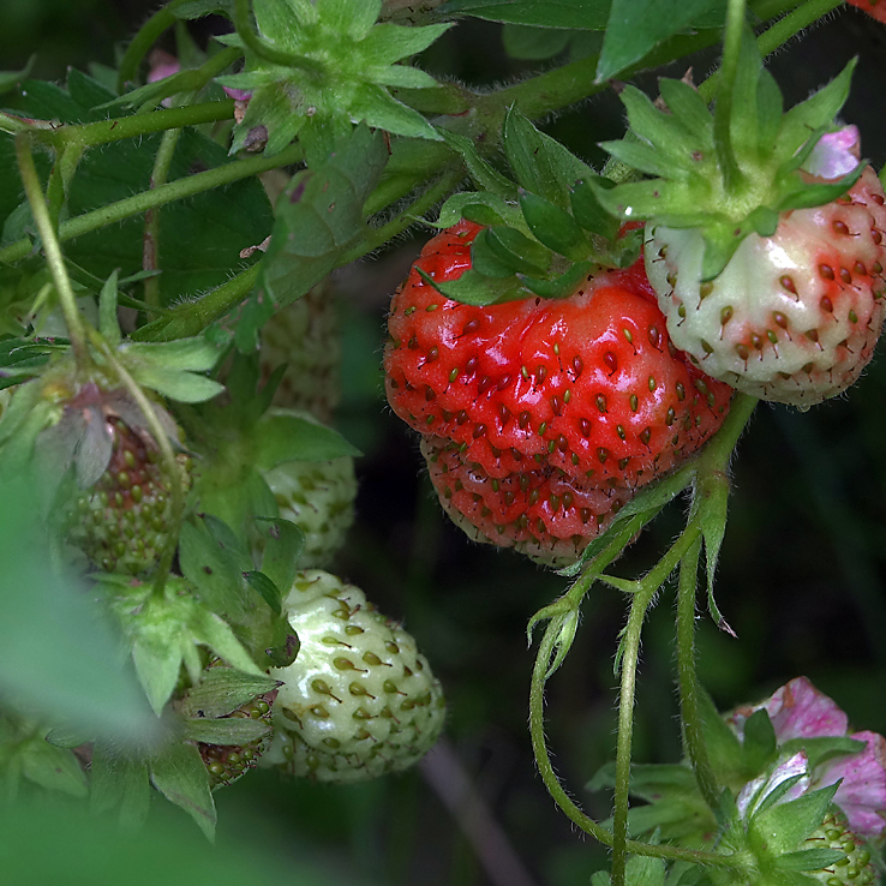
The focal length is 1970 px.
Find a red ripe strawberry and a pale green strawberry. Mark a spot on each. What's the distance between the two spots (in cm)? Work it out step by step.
Red ripe strawberry: pixel (542, 399), depth ≈ 19.1 cm
Pale green strawberry: pixel (349, 689), depth ≈ 20.6 cm
Difference across the image ≈ 3.6 cm
Depth difference = 20.6 - 19.1 = 1.5 cm
Total distance = √(difference across the image² + depth difference²) = √(3.6² + 1.5²) = 3.9 cm
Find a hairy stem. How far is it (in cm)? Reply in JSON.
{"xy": [249, 275], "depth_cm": 19.3}
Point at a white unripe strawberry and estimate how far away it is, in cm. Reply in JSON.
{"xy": [786, 292], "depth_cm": 17.3}
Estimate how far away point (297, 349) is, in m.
0.239
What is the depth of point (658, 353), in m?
0.188
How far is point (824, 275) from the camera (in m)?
0.173
